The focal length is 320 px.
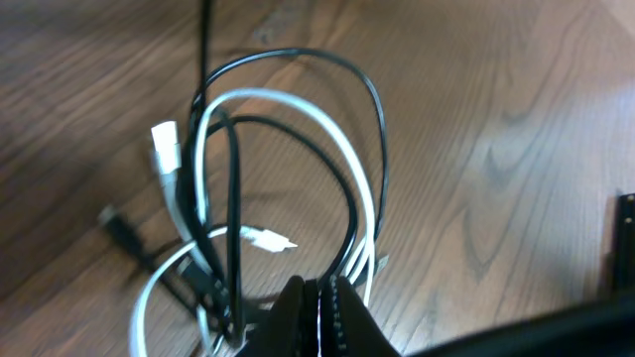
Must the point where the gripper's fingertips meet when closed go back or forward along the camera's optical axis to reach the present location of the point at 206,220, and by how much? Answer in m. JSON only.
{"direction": "forward", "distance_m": 0.096}

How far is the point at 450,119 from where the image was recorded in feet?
1.011

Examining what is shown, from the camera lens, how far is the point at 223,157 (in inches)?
8.22

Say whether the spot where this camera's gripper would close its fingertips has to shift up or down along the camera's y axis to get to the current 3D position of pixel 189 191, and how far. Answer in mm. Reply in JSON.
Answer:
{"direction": "up", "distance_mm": 26}

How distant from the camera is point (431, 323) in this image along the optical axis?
0.241m

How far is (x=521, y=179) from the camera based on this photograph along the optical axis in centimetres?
32.9

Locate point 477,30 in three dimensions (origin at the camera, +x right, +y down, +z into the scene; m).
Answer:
(0.182, -0.171, 0.367)

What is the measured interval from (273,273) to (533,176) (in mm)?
297

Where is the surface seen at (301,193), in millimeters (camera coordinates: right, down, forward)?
(-13, 10, 225)

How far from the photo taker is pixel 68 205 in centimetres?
16.8

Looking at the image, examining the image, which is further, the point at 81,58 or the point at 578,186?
the point at 578,186

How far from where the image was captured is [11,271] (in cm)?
15.2

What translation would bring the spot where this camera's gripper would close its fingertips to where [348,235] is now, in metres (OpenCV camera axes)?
(0.022, 0.007, 0.136)

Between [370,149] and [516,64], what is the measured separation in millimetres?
256

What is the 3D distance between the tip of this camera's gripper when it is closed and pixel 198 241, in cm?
11.0

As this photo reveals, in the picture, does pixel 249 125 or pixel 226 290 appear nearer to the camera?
pixel 226 290

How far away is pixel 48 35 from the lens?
184 millimetres

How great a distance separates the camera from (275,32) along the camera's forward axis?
9.86 inches

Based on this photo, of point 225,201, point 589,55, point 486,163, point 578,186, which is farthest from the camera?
point 589,55

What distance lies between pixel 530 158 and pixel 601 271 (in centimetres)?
14.5

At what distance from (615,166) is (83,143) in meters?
0.573

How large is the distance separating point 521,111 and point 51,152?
0.422 metres

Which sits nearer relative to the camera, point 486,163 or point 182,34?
point 182,34

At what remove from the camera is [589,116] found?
424 millimetres

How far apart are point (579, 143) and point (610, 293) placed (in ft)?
0.576

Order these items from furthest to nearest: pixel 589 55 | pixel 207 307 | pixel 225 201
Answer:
pixel 589 55, pixel 225 201, pixel 207 307

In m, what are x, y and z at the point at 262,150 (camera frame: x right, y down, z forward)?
(-0.039, -0.020, 0.221)
